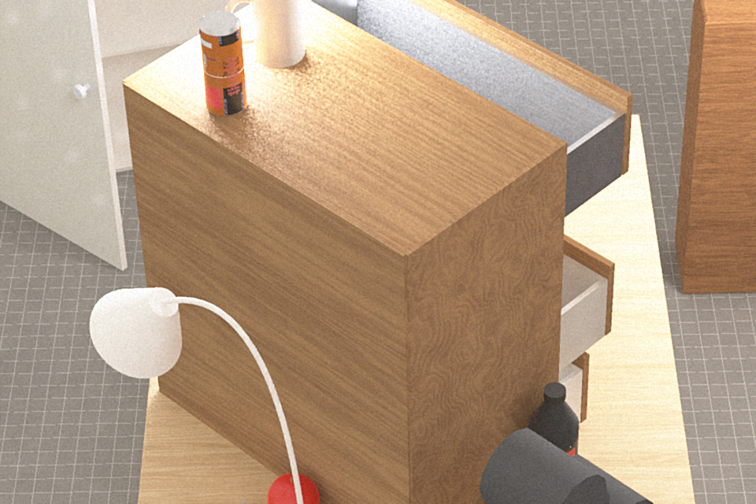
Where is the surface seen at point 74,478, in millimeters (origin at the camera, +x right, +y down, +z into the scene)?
(-540, 403, 4196)

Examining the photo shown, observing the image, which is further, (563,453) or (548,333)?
(548,333)

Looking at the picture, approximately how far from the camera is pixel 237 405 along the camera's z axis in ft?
10.80

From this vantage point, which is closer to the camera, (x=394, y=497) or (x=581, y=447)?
(x=394, y=497)

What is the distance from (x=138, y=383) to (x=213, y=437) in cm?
102.3

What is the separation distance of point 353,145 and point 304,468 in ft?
1.71

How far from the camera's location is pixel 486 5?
17.246ft

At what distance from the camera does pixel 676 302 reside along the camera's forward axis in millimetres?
4507

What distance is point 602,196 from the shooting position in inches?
147.80

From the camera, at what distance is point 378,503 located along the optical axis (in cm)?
314.6

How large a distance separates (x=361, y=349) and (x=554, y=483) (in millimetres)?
308

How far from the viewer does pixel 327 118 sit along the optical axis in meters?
3.01

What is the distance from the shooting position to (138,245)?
4.67 meters

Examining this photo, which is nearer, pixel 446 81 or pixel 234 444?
pixel 446 81

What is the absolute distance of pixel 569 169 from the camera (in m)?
3.02

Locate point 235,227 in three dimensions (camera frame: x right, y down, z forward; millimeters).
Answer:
(-184, -32, 3051)

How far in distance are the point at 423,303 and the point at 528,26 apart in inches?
94.33
